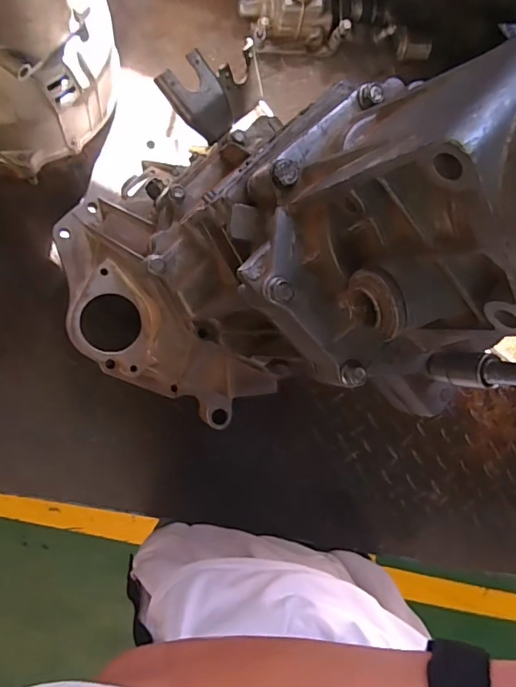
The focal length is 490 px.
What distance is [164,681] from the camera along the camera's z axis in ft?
0.765

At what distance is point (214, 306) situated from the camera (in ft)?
1.393

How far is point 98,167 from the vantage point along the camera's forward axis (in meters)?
0.572

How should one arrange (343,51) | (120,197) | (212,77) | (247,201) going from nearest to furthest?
(247,201) < (212,77) < (120,197) < (343,51)

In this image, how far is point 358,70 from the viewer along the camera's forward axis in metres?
0.713

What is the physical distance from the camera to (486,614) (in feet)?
4.969

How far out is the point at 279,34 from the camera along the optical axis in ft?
2.219

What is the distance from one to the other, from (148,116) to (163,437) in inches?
17.14

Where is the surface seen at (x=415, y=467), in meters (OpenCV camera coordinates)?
(0.234, 0.186, 0.734)

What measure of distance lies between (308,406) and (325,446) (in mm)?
67

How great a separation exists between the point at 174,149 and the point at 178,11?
242mm

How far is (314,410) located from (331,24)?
0.539m

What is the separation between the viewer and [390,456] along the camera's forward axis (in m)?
0.731

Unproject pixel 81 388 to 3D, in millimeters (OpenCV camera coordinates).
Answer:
(-239, 61, 665)

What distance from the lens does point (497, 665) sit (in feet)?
0.628

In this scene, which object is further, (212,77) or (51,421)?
(51,421)

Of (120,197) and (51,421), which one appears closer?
(120,197)

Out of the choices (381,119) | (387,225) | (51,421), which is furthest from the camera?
(51,421)

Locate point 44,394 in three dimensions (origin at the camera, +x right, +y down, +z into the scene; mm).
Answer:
(-282, 67, 652)

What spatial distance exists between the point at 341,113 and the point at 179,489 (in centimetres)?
55.2

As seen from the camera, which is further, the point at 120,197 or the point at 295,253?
the point at 120,197

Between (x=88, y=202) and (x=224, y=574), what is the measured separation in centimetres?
43.3

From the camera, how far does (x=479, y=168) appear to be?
164 millimetres
